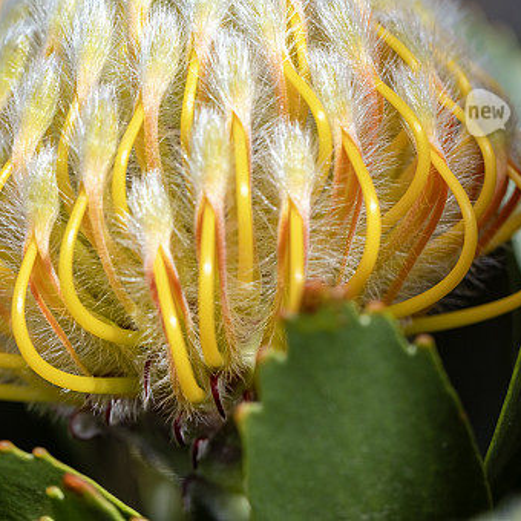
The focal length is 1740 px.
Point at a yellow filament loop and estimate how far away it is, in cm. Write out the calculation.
Pixel: (457, 114)
Opposite edges: (379, 25), (488, 204)
Apparent span = sqrt((488 - 379)**2 + (204 - 25)**2) = 210 px
Actual span ~ 2.5 cm
Distance from the camera = focal length * actual span / apparent span = 1740 * 2.5 / 210 = 20.7 cm
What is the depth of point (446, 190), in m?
0.206
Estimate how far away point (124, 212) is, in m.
0.203
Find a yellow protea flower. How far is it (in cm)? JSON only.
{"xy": [199, 157], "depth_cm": 19.9}
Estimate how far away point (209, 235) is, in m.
0.198
